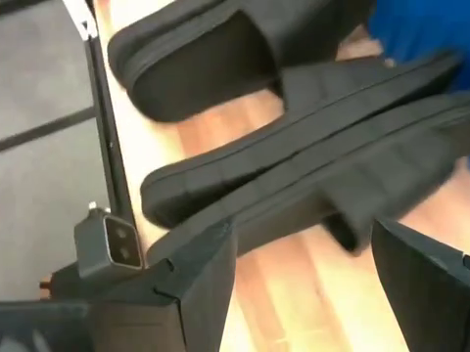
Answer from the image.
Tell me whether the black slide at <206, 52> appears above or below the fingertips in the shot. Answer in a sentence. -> The black slide at <206, 52> appears above the fingertips in the shot.
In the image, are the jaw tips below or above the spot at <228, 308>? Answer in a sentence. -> The jaw tips appear above the spot at <228, 308> in the image.
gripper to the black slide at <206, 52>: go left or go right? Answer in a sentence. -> The lateral correction needed for the black slide at <206, 52> is to the left.
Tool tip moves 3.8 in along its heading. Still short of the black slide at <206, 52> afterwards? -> Yes
